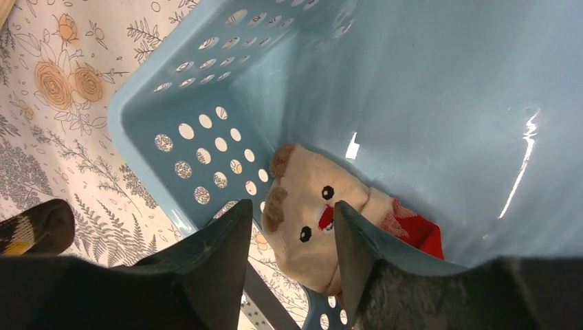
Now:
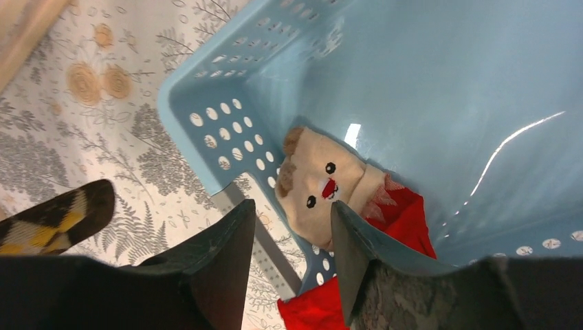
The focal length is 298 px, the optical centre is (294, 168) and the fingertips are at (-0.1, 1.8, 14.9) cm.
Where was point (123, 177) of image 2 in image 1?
[107, 187]
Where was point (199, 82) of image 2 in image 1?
[164, 95]
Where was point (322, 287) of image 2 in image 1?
out of view
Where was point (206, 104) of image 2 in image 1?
[179, 120]
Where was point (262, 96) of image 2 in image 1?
[254, 100]
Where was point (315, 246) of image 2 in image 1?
[314, 285]
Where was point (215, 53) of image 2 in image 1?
[176, 61]
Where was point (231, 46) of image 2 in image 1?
[197, 50]
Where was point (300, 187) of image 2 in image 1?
[292, 216]
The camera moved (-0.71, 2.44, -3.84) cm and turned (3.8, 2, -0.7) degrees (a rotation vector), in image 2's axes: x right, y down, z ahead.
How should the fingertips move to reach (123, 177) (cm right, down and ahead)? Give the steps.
In image 1: (107, 187)
Lens distortion: small
Corrected for the turn = (107, 187) rotated by (-3.8, -2, 0.7) degrees = (91, 205)
Disparity in x = 91 − 123 = -32 px
Pixels from centre = 91 − 294 = -203 px
Depth = (focal length × move right − pixels from centre × move ahead) / disparity = (298 × (-0.71) − (-203) × (-3.84)) / (-32) = (-211.58 − 779.52) / (-32) = -991.1 / (-32) = 31.0 cm
Right of the camera = (x − centre x) × depth / focal length = (123 − 294) × 31.0 / 298 = -17.8 cm
Down from the camera = (y − centre y) × depth / focal length = (177 − 168) × 31.0 / 298 = 0.9 cm
Offset = (right, down, depth) − fingertips = (-17.8, 0.9, 31.0) − (-0.1, 1.8, 14.9) = (-17.7, -0.9, 16.1) cm
Between the fingers? no
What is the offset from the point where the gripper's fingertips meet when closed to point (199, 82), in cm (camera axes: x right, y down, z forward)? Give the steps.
In image 1: (164, 95)
Lens distortion: small
Corrected for the turn = (164, 95) rotated by (-3.8, -2, 0.7) degrees = (154, 113)
Disparity in x = 154 − 199 = -45 px
Pixels from centre = 154 − 294 = -140 px
Depth = (focal length × move right − pixels from centre × move ahead) / disparity = (298 × (-0.71) − (-140) × (-3.84)) / (-45) = (-211.58 − 537.6) / (-45) = -749.18 / (-45) = 16.6 cm
Right of the camera = (x − centre x) × depth / focal length = (199 − 294) × 16.6 / 298 = -5.3 cm
Down from the camera = (y − centre y) × depth / focal length = (82 − 168) × 16.6 / 298 = -4.8 cm
Offset = (right, down, depth) − fingertips = (-5.3, -4.8, 16.6) − (-0.1, 1.8, 14.9) = (-5.2, -6.6, 1.7) cm
Between the fingers? no
